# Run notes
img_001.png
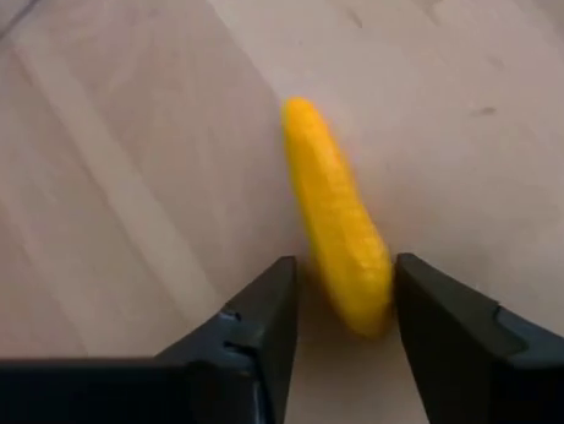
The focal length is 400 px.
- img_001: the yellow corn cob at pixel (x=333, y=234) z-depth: 9.7 cm
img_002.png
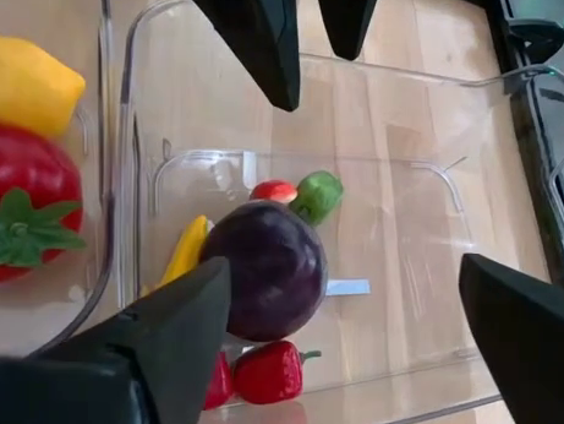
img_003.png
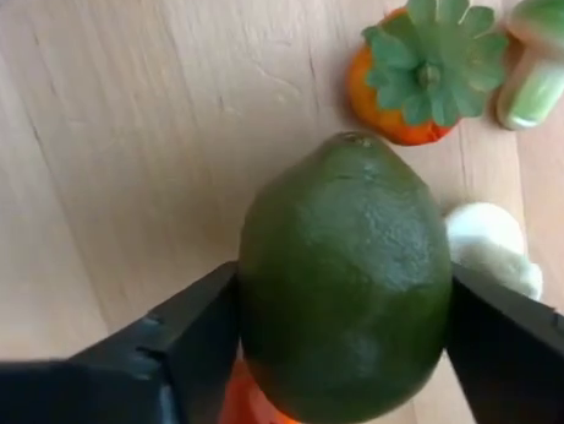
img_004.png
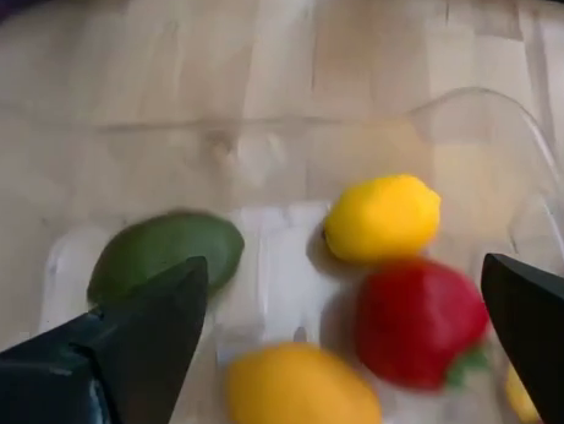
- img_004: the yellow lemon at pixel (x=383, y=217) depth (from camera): 20.9 cm
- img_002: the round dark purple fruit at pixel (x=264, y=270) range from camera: 19.3 cm
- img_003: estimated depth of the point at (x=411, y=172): 8.7 cm
